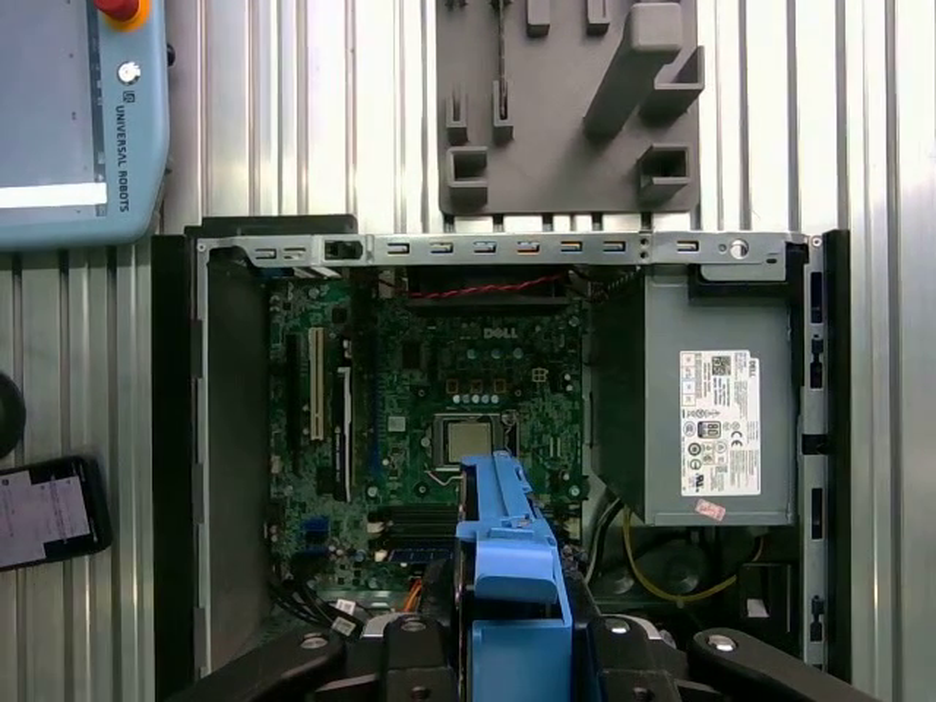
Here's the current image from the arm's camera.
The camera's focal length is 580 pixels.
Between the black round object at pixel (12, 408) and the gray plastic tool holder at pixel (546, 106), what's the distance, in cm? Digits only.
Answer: 49.5
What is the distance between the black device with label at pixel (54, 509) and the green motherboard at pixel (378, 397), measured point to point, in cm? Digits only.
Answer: 27.7
